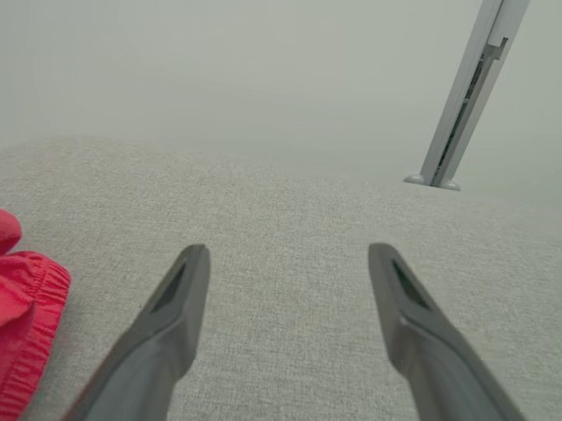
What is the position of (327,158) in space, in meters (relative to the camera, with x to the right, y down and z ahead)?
(0.087, -0.097, 0.758)

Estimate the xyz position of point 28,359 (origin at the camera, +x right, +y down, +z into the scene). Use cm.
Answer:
(-10.0, 5.9, 16.3)

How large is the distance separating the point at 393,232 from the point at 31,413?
0.25 meters

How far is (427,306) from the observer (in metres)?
0.08

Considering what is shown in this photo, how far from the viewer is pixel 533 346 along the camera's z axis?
9.22 inches

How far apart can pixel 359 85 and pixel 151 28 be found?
35.8 centimetres

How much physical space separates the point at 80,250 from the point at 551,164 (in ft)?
2.59

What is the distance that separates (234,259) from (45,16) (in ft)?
2.10

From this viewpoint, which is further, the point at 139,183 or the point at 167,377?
the point at 139,183

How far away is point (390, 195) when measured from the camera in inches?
15.13

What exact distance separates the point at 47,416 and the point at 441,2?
68.6 centimetres

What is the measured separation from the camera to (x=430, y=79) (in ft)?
2.19

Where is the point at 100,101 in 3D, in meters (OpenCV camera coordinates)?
(-0.329, -0.198, 0.738)

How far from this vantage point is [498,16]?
1.999 ft

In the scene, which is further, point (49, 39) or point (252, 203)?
point (49, 39)

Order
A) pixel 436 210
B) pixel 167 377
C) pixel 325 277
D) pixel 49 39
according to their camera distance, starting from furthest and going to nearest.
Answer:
pixel 49 39 → pixel 436 210 → pixel 325 277 → pixel 167 377

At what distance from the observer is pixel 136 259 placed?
0.26m

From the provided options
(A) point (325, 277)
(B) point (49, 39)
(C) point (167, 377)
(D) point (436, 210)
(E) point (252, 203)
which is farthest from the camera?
(B) point (49, 39)

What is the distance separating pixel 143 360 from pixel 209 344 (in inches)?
5.62

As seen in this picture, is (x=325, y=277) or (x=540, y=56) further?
(x=540, y=56)

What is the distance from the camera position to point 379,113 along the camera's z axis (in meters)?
0.71

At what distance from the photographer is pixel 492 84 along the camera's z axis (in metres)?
0.66

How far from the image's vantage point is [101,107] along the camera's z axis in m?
0.74
